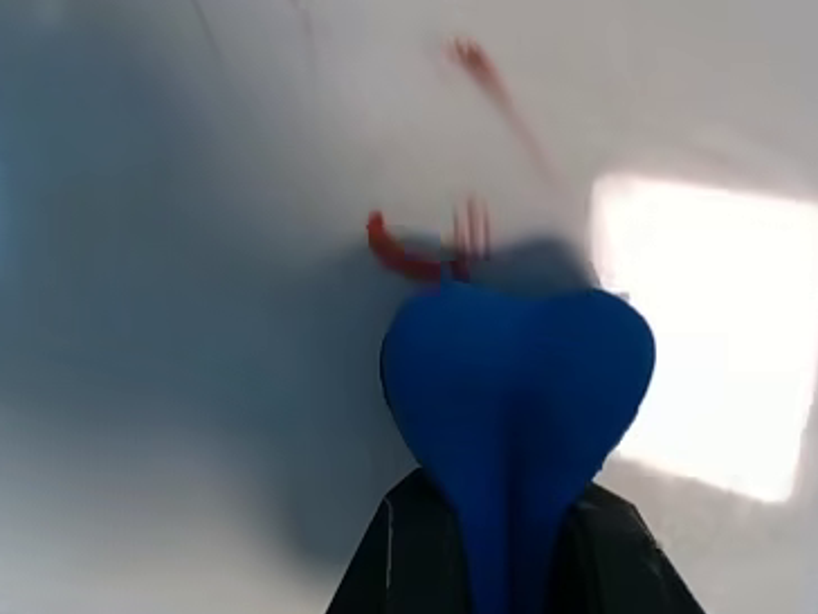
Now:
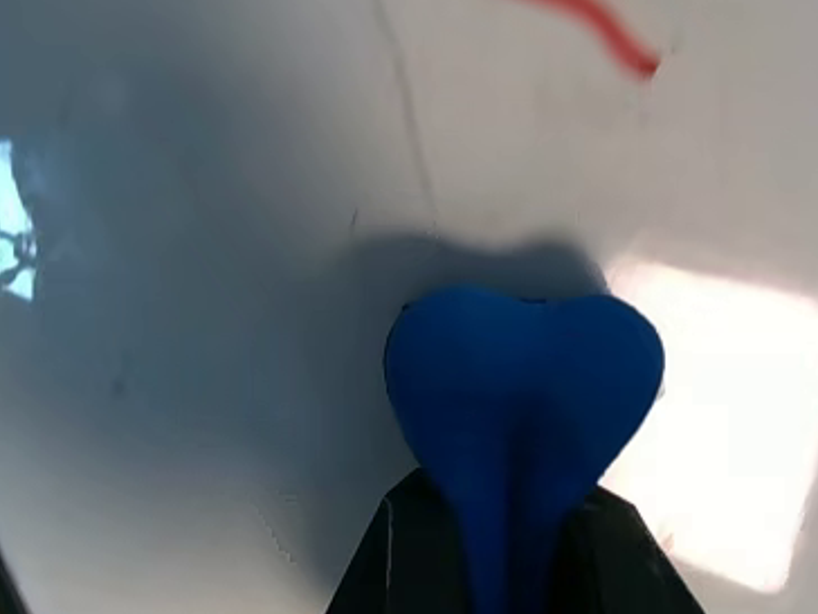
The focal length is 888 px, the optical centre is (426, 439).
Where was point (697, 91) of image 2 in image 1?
out of view
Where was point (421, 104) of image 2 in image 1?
out of view
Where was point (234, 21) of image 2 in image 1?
out of view
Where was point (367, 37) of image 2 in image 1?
out of view
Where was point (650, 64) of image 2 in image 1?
out of view
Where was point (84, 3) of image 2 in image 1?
out of view
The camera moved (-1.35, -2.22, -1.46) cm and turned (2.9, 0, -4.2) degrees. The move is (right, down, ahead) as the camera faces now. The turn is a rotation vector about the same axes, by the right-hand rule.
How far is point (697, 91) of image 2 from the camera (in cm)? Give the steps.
Match in image 1: out of view, so can't triangulate
Depth by eye ~ 10.5 cm
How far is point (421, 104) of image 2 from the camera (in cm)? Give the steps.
Match in image 1: out of view, so can't triangulate
Depth by eye ~ 10.3 cm
